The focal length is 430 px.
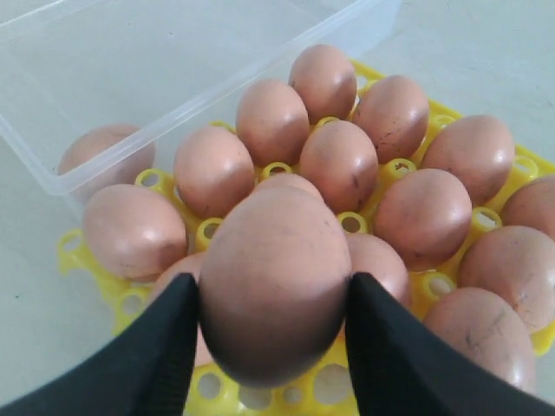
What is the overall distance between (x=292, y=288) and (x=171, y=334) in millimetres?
29

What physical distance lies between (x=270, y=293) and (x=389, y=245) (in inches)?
4.75

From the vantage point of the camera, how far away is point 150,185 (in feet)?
0.771

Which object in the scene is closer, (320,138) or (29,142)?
(320,138)

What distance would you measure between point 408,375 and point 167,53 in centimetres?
35.4

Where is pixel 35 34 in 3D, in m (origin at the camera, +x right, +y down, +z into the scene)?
(-0.213, -0.138, 0.383)

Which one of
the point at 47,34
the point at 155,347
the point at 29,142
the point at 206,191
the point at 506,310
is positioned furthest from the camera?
the point at 47,34

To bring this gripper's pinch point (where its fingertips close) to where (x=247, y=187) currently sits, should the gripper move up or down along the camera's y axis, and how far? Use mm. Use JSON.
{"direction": "up", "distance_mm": 33}

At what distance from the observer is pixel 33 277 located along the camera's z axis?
0.829 feet

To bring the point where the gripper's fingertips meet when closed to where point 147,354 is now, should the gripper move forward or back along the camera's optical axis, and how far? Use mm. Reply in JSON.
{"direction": "back", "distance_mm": 43}

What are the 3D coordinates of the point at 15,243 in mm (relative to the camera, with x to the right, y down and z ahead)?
(-160, 33, 265)

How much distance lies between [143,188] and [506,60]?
0.341 m

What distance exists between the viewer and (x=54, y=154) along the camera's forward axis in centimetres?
30.2

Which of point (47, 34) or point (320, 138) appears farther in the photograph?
point (47, 34)

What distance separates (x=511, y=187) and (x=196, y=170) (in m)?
0.169

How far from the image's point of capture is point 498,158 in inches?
8.66

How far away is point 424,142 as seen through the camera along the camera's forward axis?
25.3cm

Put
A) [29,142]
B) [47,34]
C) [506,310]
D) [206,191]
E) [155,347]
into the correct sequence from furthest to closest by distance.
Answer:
[47,34] > [29,142] > [206,191] > [506,310] > [155,347]

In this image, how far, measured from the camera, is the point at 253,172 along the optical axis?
231mm

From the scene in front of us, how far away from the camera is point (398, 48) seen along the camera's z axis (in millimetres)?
389

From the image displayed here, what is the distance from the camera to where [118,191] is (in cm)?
19.8

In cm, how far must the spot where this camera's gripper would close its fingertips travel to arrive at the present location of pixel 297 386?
7.1

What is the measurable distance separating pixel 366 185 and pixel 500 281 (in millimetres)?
74

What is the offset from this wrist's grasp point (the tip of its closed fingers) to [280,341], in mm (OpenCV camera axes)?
(2, 4, -19)

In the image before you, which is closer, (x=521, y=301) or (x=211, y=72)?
(x=521, y=301)

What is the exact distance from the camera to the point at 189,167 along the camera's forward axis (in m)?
0.212

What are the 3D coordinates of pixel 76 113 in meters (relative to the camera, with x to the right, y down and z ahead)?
(-0.151, -0.058, 0.326)
